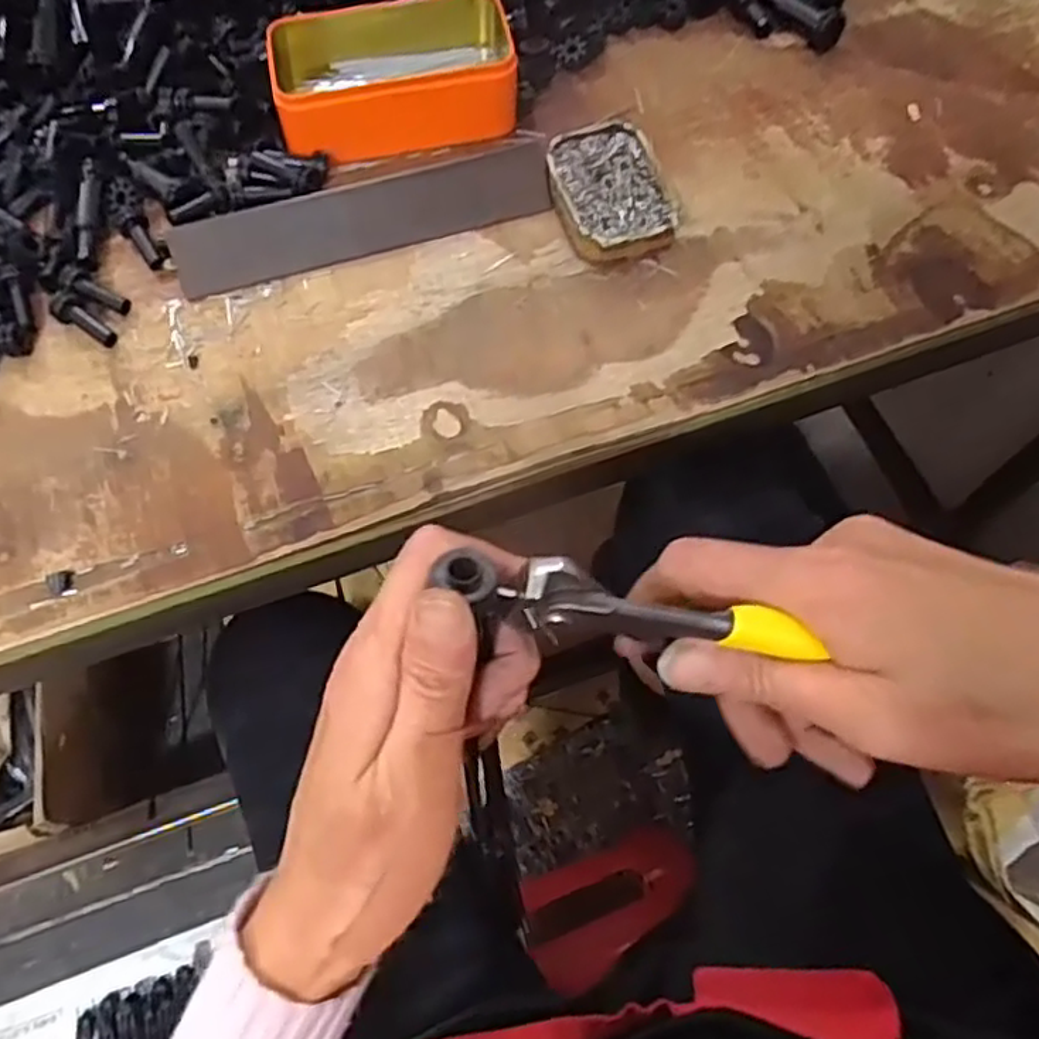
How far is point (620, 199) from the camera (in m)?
0.462
